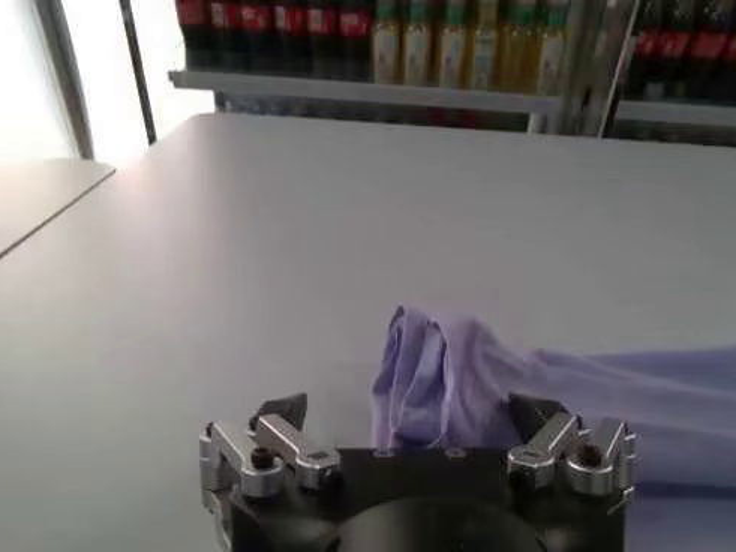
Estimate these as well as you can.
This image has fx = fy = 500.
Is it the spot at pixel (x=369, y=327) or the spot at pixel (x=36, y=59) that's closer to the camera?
the spot at pixel (x=369, y=327)
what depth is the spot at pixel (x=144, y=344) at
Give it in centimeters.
about 29.0 centimeters
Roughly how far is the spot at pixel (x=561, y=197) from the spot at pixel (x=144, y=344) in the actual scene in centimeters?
about 39.2 centimeters
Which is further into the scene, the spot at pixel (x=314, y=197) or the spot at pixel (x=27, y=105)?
the spot at pixel (x=27, y=105)
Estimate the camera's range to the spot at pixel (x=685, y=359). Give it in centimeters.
about 27.2 centimeters
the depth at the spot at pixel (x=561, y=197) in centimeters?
about 48.3 centimeters
